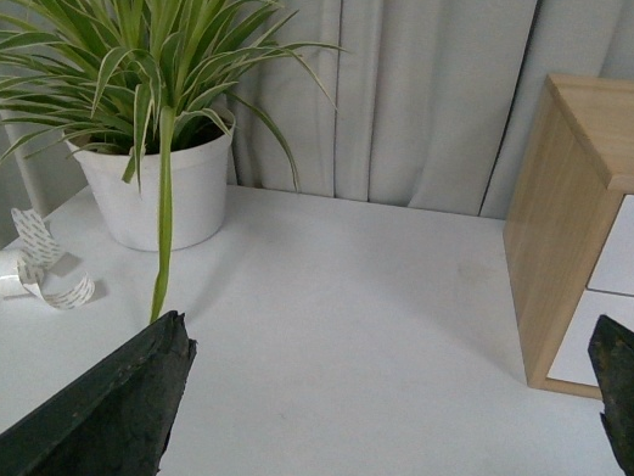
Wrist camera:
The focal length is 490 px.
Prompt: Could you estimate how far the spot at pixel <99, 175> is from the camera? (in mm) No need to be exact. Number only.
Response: 516

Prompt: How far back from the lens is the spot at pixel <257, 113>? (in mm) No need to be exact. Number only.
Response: 633

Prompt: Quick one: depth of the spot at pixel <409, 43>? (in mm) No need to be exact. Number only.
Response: 550

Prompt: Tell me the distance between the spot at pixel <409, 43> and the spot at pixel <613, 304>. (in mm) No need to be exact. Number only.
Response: 357

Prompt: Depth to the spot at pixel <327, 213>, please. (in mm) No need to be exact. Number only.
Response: 667

